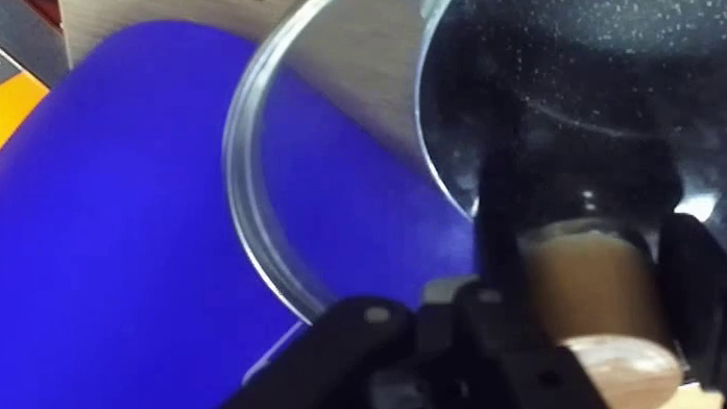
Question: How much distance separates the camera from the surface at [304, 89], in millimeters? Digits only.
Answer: 155

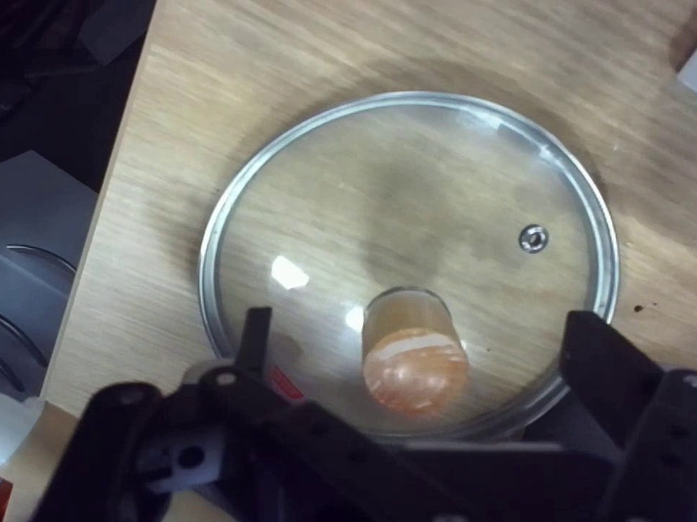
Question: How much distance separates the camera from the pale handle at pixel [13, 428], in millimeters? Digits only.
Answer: 158

